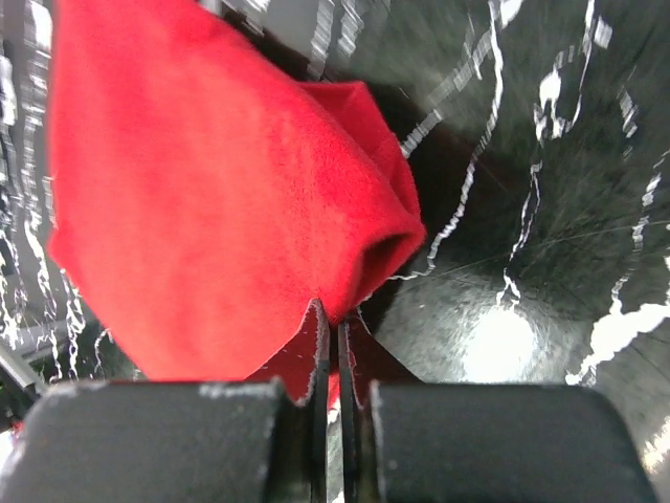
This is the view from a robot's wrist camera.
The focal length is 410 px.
Give me the depth of the surface at (406,101). I need it in cm. Roughly is fine.
Answer: 16 centimetres
Determine the distance from the surface at (559,240) to the surface at (623,31). I need it in cm. Roughly is fine.
Answer: 7 centimetres
How far off is the surface at (623,31) from whoever took this picture? I need it in cm. Roughly is fine.
Answer: 12 centimetres
How far apart, point to point, are the surface at (437,212) and the surface at (60,357)? I need it in cm. Roughly is fine.
Answer: 42 centimetres
Distance of the surface at (437,212) from the lens? I need it in cm. Roughly is fine.
Answer: 16 centimetres
What depth does the camera see the surface at (559,240) at? I need it in cm. Roughly is fine.
Answer: 14 centimetres
If you measured from the camera, would the surface at (188,206) or the surface at (543,23) be closer?
Answer: the surface at (543,23)
